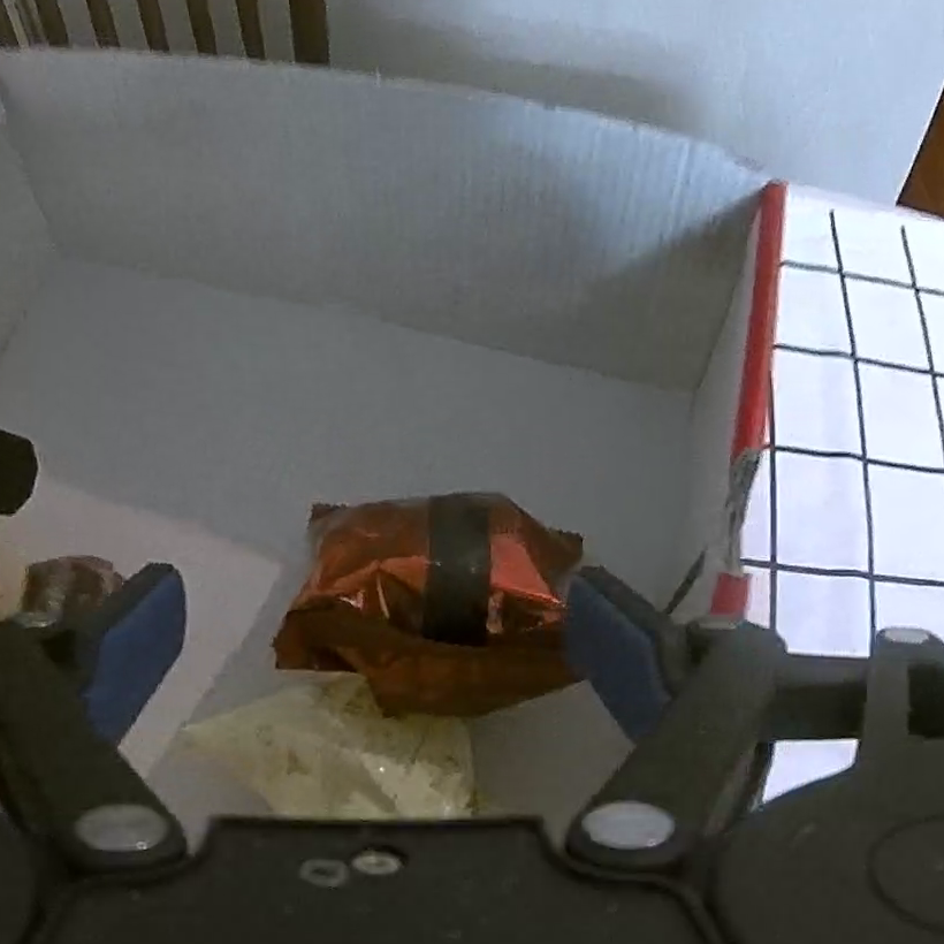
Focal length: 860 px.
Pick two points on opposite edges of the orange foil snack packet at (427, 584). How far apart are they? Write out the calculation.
Real span ≈ 5.6 cm
Edges: (426, 712), (429, 497)
Apparent span = √((429 − 426)² + (712 − 497)²) = 215 px
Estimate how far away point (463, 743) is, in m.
0.208
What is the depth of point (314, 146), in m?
0.274
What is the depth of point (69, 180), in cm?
32.0
